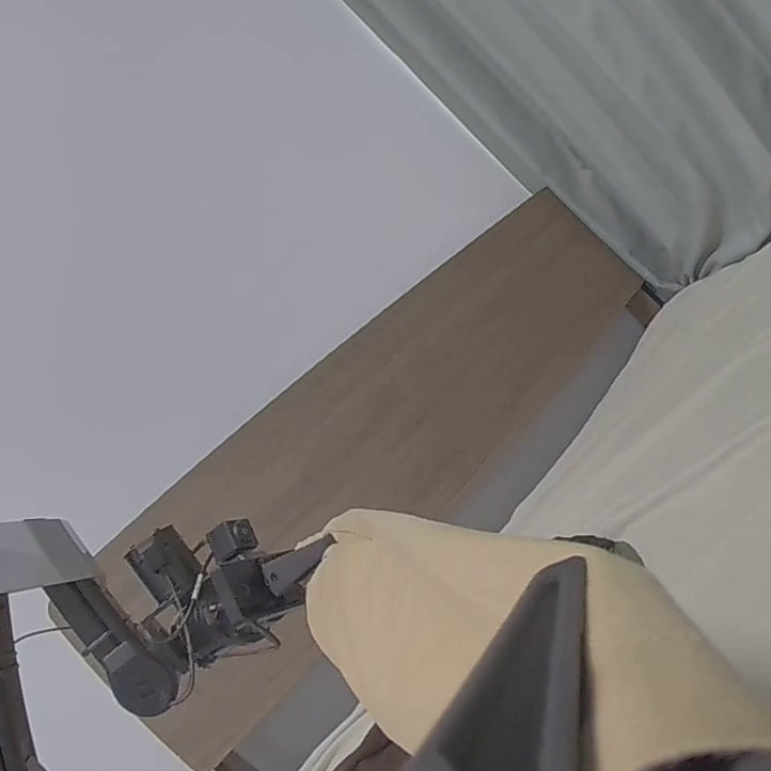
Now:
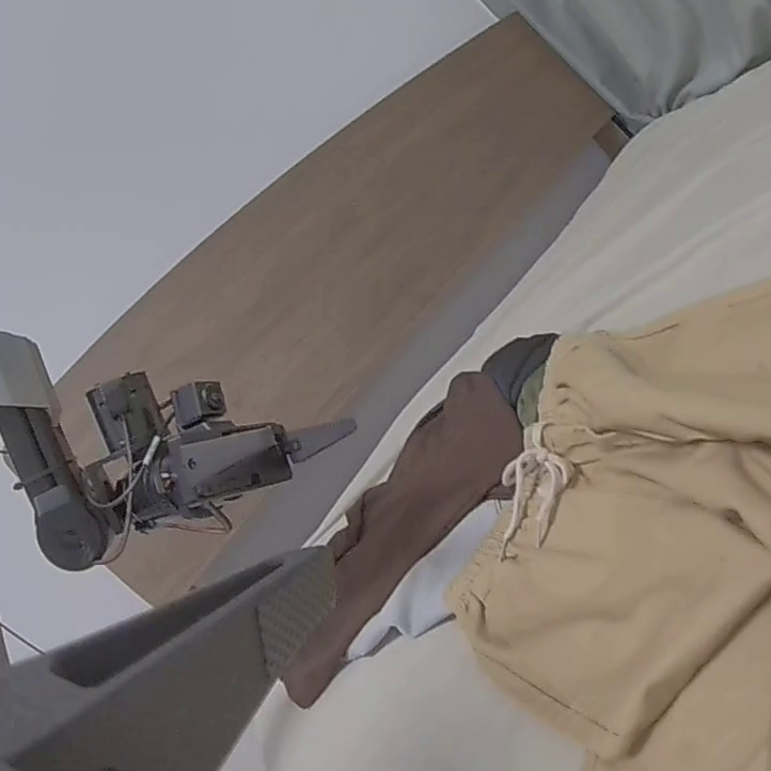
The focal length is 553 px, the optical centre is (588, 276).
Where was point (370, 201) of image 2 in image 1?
[410, 381]
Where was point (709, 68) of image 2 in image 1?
[734, 238]
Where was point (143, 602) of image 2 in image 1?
[189, 768]
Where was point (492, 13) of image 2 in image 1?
[525, 188]
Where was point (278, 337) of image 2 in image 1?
[321, 516]
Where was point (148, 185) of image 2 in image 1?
[198, 360]
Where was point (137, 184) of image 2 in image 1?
[186, 358]
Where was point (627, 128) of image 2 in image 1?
[657, 297]
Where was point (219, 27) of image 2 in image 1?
[266, 206]
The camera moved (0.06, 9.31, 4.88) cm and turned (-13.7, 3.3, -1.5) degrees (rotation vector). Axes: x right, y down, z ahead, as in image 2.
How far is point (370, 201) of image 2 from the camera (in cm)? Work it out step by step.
Match in image 1: (410, 381)
Lens distortion: too large to triangulate
Estimated depth ≈ 107.0 cm
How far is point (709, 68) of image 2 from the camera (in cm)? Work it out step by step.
Match in image 1: (734, 238)
Lens distortion: too large to triangulate
Estimated depth ≈ 126.8 cm
